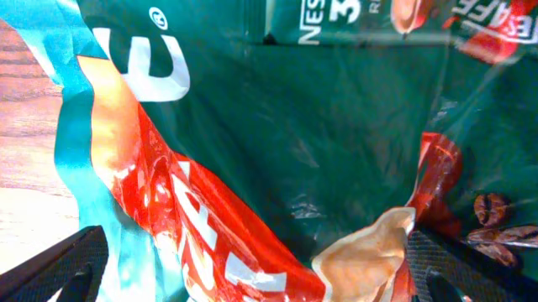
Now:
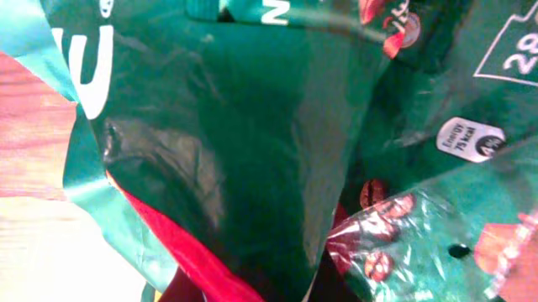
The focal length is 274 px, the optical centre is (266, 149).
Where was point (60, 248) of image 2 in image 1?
hidden
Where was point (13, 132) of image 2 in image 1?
[18, 119]
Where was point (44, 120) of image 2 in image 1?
[53, 107]
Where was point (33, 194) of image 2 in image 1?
[38, 186]
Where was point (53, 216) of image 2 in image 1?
[59, 212]
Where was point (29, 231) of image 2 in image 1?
[33, 225]
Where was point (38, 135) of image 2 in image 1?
[45, 123]
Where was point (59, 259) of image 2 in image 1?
hidden
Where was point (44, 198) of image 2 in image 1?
[50, 192]
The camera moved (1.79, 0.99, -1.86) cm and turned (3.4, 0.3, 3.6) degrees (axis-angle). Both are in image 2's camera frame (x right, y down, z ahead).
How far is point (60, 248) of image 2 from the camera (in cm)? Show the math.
Same point in image 1: hidden, so can't triangulate
Estimated depth ≈ 17.9 cm
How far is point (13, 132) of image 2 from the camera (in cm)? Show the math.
Same point in image 1: (18, 119)
Lens distortion: small
With the camera's turn undone = (18, 119) rotated by (-3.4, -0.3, -3.6) degrees = (15, 151)
Parallax in y = 151 − 132 = 19 px
Pixels from centre = 151 − 149 = 2 px
Depth = (focal length × move down − pixels from centre × move ahead) ÷ parallax = (274 × 0.99 − 2 × (-1.86)) ÷ 19 = (271.26 − (-3.72)) ÷ 19 = 274.98 ÷ 19 = 14.5 cm
